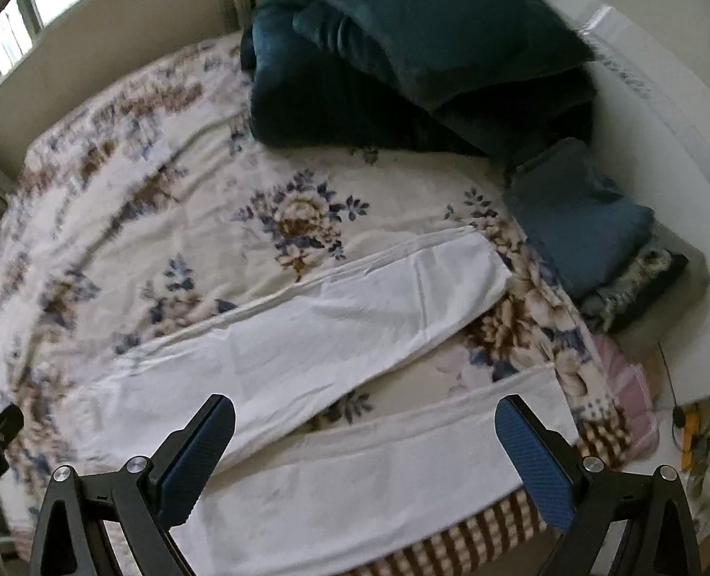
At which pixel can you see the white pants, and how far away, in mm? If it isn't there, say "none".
(x=316, y=328), 285 millimeters
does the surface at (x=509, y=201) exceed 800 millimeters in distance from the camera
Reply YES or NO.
NO
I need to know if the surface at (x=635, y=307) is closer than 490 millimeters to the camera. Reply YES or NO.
YES
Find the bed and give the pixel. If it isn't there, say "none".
(x=205, y=227)
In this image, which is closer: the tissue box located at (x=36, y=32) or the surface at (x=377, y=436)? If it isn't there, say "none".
none
